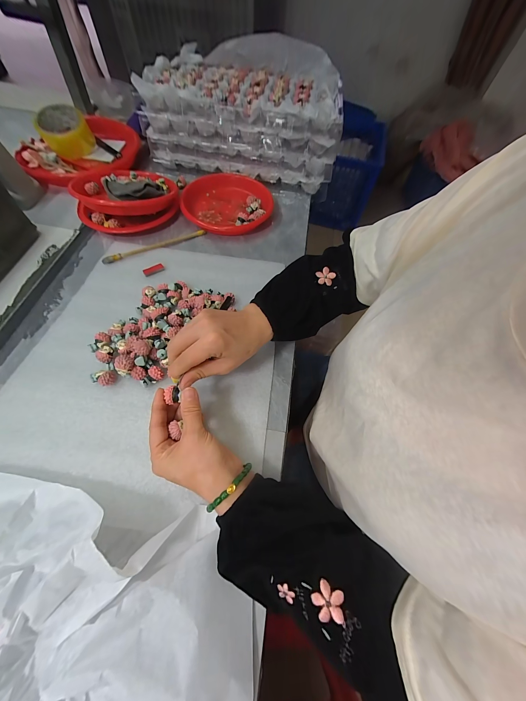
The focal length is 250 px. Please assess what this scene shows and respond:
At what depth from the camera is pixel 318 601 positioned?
7.55 inches

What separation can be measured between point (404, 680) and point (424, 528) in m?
0.104

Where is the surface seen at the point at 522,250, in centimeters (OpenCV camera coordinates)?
(16.3, -6.2, 15.4)

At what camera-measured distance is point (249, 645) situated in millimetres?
210

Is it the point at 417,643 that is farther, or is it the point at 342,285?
the point at 342,285

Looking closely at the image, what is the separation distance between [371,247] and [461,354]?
191 millimetres

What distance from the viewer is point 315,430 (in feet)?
1.055

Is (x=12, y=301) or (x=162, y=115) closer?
(x=12, y=301)

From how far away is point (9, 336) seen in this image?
346 mm

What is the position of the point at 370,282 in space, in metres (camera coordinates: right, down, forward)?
(0.139, -0.088, 0.316)

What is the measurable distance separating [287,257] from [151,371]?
30.7cm

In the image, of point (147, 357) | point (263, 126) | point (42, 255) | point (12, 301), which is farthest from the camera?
point (263, 126)

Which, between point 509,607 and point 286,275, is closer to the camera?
point 509,607

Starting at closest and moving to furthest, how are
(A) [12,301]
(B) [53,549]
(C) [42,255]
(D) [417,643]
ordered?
1. (D) [417,643]
2. (B) [53,549]
3. (A) [12,301]
4. (C) [42,255]

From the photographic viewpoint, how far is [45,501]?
24.5cm

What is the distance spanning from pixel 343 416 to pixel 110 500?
0.267 metres

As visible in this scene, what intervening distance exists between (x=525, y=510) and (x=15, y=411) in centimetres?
45.9

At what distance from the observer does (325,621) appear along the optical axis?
18.7cm

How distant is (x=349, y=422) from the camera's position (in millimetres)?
262

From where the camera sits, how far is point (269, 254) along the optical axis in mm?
453

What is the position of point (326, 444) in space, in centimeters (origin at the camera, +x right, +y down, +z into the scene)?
(7.4, 10.9, 28.5)

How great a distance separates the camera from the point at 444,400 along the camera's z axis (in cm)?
16.8

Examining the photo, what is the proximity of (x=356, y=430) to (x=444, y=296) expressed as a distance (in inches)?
5.59
